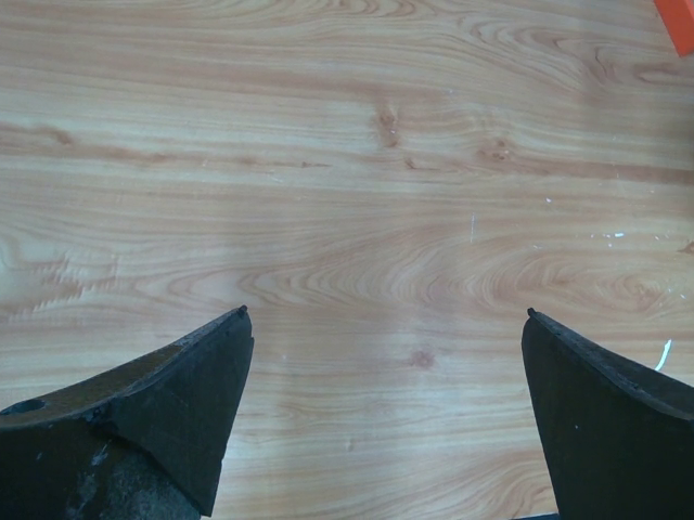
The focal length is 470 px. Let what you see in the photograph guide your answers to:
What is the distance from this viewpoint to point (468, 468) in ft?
1.05

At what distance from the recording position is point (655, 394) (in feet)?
0.26

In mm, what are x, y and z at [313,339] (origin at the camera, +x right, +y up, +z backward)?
(-21, -53, -315)

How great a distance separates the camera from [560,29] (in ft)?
1.25

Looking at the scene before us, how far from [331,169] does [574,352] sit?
0.25m

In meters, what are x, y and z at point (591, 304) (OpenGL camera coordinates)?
(0.194, -0.036, -0.353)

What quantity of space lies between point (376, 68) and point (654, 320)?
30.0 centimetres

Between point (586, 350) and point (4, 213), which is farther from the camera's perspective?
point (4, 213)

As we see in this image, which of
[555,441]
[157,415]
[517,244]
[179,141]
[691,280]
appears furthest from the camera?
[691,280]

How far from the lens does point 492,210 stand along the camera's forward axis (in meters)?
0.35

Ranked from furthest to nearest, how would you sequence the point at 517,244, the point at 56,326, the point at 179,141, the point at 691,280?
the point at 691,280, the point at 517,244, the point at 179,141, the point at 56,326

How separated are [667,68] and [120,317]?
485 mm

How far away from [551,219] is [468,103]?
11.2 cm

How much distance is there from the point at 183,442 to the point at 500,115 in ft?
1.11

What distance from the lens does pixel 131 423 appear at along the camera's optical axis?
82 mm

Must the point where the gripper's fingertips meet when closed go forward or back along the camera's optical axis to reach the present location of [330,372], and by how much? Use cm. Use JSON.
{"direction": "forward", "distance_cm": 16.5}

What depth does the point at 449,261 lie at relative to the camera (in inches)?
13.30

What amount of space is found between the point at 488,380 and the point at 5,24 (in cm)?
38.9

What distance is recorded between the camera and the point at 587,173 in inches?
14.46

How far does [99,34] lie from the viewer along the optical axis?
12.45 inches

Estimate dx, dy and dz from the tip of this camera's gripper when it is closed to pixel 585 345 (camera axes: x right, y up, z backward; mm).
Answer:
(44, -2, 42)

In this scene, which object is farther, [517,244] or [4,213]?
[517,244]

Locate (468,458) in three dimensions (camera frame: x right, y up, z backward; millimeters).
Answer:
(87, -141, -322)

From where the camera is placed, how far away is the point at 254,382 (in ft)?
1.00

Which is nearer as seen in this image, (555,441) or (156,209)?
(555,441)

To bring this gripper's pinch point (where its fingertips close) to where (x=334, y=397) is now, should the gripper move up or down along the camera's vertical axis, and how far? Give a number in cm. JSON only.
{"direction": "down", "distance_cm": 7.2}

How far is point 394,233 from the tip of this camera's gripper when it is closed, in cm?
19.0
